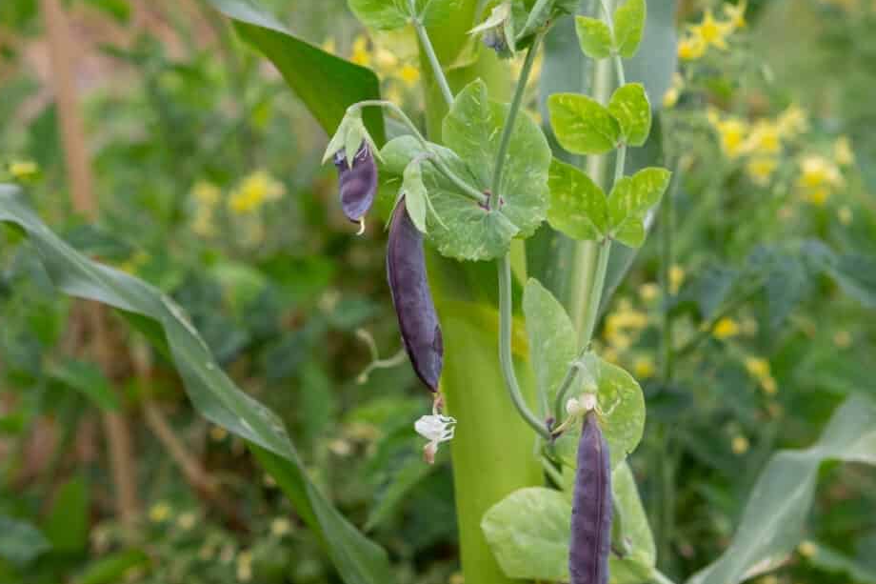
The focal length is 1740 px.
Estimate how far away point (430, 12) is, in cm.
51.0
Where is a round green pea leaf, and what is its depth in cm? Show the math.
Position in the image: (480, 161)
Edge pixels: (480, 79), (498, 255)
Size in the image = sqrt((498 - 480)^2 + (255 - 79)^2) = 177 px
Physical size ≈ 5.1 cm
Depth = focal length * physical size / size in the image = 1740 * 5.1 / 177 = 50.1 cm
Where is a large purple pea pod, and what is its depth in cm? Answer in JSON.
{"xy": [591, 528], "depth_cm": 47.7}
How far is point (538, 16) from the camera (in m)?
0.47
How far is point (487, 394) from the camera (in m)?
0.57
